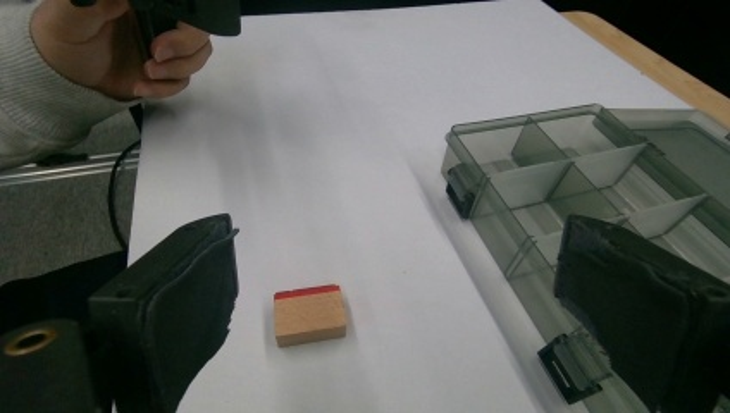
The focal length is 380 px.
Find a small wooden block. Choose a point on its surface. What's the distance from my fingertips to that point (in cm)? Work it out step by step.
Where the fingertips would meet: pixel (394, 228), depth ≈ 11.2 cm
Small wooden block: pixel (310, 320), depth ≈ 18.7 cm
Ahead = object depth − fingertip depth = 18.7 − 11.2 = 7.5 cm
Right of the fingertips ≈ -3.6 cm
Down from the fingertips ≈ 5.1 cm
Straight-line distance = √(ahead² + right² + down²) = √(7.5² + (-3.6)² + 5.1²) = 9.8 cm
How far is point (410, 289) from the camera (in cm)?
21.9
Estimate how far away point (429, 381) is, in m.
0.19
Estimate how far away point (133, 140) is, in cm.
120.8
